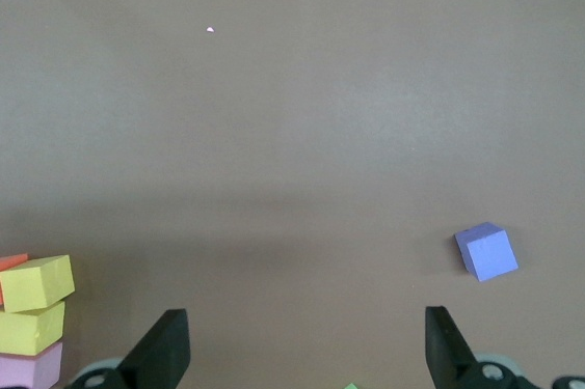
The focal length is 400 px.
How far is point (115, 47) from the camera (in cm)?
60.9
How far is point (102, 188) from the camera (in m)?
0.620
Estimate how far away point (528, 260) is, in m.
0.624
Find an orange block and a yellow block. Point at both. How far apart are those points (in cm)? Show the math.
Orange block: at (19, 259), depth ≈ 60.9 cm
Yellow block: at (28, 332), depth ≈ 56.9 cm
Gap in the image plane ≈ 10.5 cm
Depth gap = 60.9 − 56.9 = 4.0 cm
Distance = √(gap in the image plane² + depth gap²) = √(10.5² + 4.0²) = 11.2 cm
